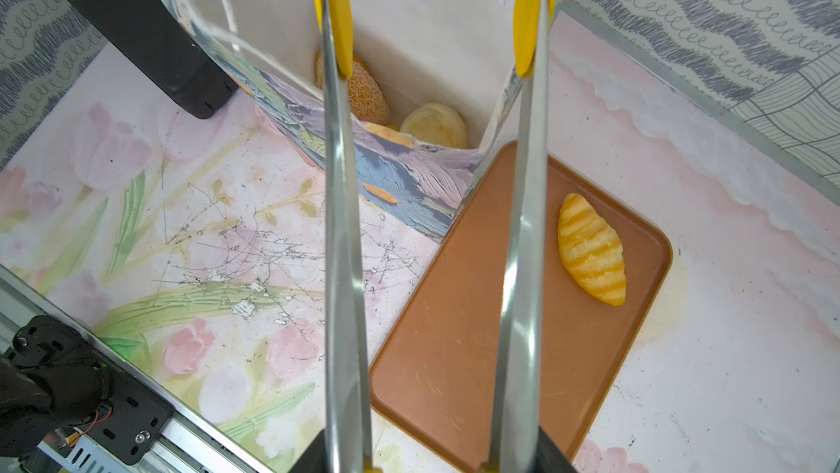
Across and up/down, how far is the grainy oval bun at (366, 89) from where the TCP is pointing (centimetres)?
Lining up the fingers on the grainy oval bun at (366, 89) means moving them 6.9 cm left and 9.7 cm up.

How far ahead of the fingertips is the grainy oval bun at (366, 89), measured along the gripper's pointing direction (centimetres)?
The remaining forward travel before the fingers are even with the grainy oval bun at (366, 89) is 32.4 cm.

